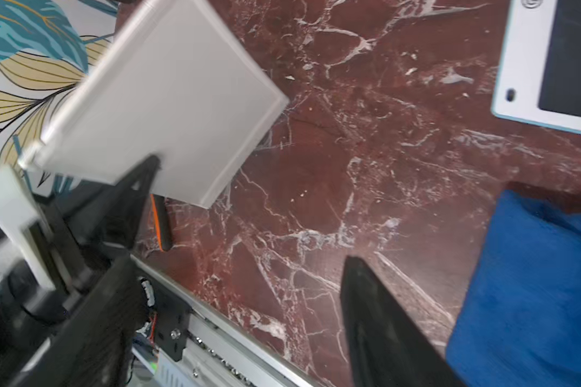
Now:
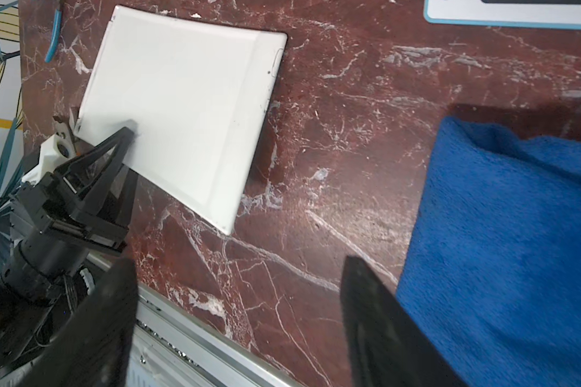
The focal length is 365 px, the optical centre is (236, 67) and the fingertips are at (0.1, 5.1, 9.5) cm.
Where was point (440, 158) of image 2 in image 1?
[499, 221]
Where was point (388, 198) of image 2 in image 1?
[450, 250]
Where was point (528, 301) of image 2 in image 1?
[568, 338]
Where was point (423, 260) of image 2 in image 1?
[480, 301]
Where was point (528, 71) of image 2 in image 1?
[572, 164]
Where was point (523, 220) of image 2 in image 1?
[565, 274]
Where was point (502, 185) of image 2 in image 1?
[549, 245]
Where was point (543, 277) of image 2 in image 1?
[580, 319]
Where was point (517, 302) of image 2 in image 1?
[558, 338]
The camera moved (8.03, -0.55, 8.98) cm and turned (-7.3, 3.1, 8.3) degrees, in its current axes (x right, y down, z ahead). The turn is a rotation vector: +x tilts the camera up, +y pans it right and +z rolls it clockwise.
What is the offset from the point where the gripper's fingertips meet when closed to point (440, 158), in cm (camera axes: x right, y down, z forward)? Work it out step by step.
Same point in image 1: (499, 221)
Lens distortion: small
Without the rotation = (499, 221) rotated by (7.3, -3.1, -8.3) degrees = (476, 130)
Parallax in x = 476 − 440 = 36 px
Pixels from centre = 476 − 236 = 240 px
Depth = (focal length × move right − pixels from centre × move ahead) / parallax = (365 × 8.03 − 240 × 8.98) / 36 = (2930.95 − 2155.2) / 36 = 775.75 / 36 = 21.5 cm
Right of the camera ≈ 12.1 cm
Down from the camera ≈ 5.0 cm
From the fingertips = (right, down, depth) − fingertips = (12.1, 5.0, 21.5) − (0.1, 5.1, 9.5) = (12.0, -0.1, 12.0) cm
If I closed now, would that point be between the fingertips? no
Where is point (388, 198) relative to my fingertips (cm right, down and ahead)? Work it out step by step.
Same point in image 1: (450, 250)
Lens distortion: small
Without the rotation = (450, 250) rotated by (7.3, -3.1, -8.3) degrees = (434, 162)
Parallax in x = 434 − 388 = 46 px
Pixels from centre = 434 − 236 = 198 px
Depth = (focal length × move right − pixels from centre × move ahead) / parallax = (365 × 8.03 − 198 × 8.98) / 46 = (2930.95 − 1778.04) / 46 = 1152.91 / 46 = 25.1 cm
Right of the camera ≈ 10.4 cm
Down from the camera ≈ 8.4 cm
From the fingertips = (right, down, depth) − fingertips = (10.4, 8.4, 25.1) − (0.1, 5.1, 9.5) = (10.3, 3.3, 15.6) cm
If I closed now, would that point be between the fingertips? no
